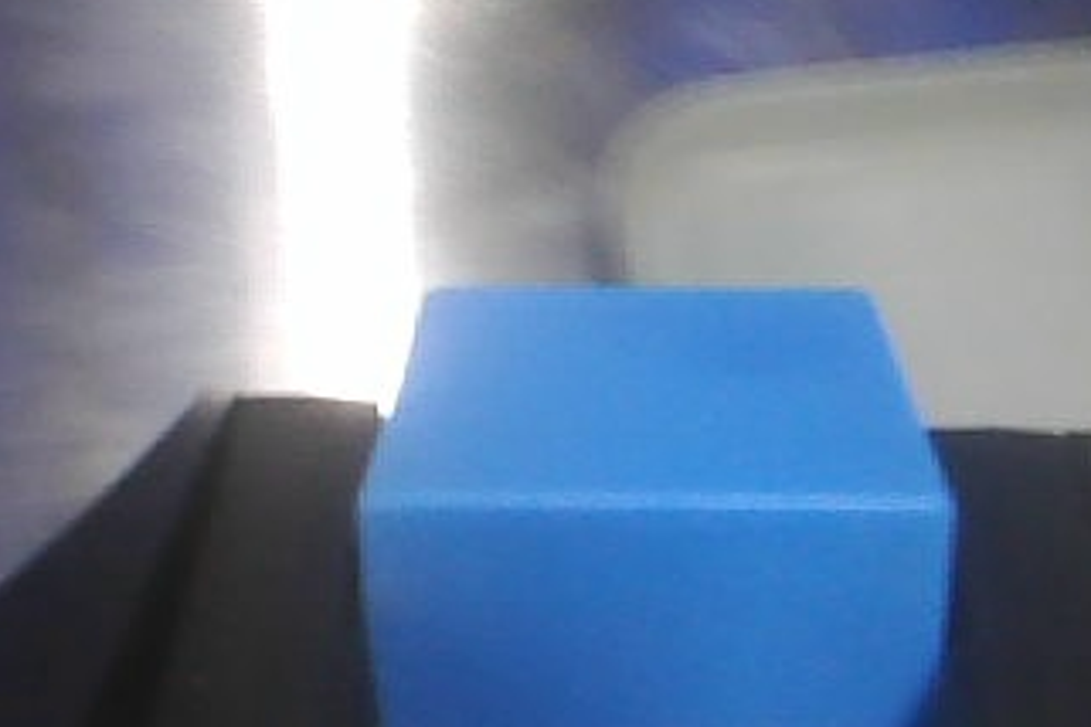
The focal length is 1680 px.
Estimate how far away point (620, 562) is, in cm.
9.0
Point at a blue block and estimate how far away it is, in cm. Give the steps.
Location: (657, 518)
Edge pixels: (372, 636), (939, 636)
Apparent size = 939 - 372 = 567 px
Actual size ~ 3.1 cm
Distance from the camera = focal length * actual size / apparent size = 1680 * 3.1 / 567 = 9.2 cm
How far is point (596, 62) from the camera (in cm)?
35.6
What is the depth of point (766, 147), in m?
0.34
